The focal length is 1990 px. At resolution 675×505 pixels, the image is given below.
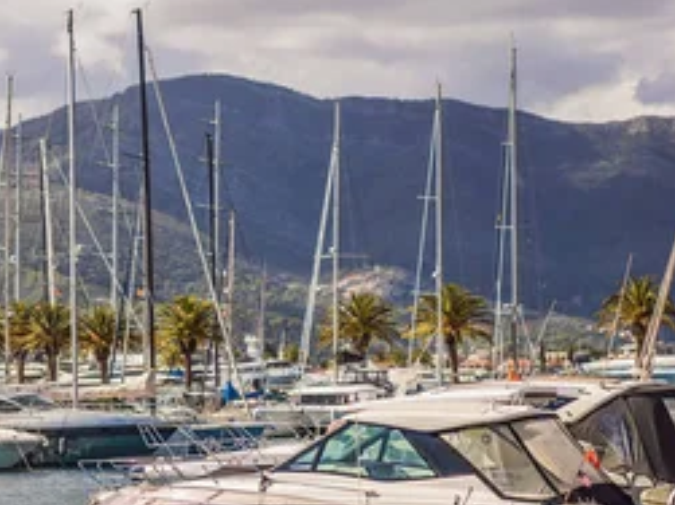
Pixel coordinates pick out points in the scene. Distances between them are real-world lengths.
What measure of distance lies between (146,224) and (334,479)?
47563mm

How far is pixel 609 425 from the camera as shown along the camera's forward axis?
35.5m

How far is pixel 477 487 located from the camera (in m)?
28.3

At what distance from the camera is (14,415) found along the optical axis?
7708 centimetres

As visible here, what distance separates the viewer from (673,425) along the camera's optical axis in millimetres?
36700

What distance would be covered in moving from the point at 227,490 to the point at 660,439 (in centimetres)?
1076

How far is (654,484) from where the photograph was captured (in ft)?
114

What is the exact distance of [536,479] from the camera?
28.9 meters

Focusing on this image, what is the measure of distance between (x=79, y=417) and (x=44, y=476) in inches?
286

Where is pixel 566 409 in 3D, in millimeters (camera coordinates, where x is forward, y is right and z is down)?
(34598, 3925, 2715)

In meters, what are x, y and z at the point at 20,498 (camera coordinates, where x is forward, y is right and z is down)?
(58.82, -9.48, 7.36)

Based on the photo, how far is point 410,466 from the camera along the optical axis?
2881cm

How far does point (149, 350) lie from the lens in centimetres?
7472

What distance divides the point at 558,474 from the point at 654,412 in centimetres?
738

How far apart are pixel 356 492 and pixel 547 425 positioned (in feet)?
11.7

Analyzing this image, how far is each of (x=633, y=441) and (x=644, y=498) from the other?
280 cm

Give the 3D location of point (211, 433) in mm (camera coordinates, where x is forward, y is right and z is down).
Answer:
(73058, -4648, 6692)

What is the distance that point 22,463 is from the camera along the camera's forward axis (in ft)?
237
